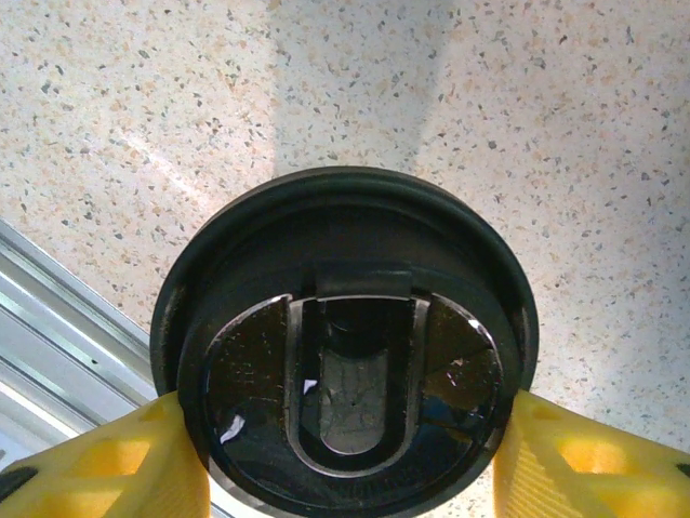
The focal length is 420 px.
Quick one: depth of the metal rail located at 42,323?
(A) 222mm
(B) 121mm
Answer: (A) 222mm
Give me the range from the camera to the spot at 313,466.
(A) 48mm
(B) 89mm
(C) 26mm
Answer: (B) 89mm
How distant is the metal rail located at 42,323 from the spot at 282,129?
(A) 83mm
(B) 42mm
(C) 21mm
(D) 165mm
Answer: (D) 165mm
Seen from the camera, which is farther off, the spot at 236,299 or the spot at 632,349?
(A) the spot at 632,349
(B) the spot at 236,299
Answer: (A) the spot at 632,349
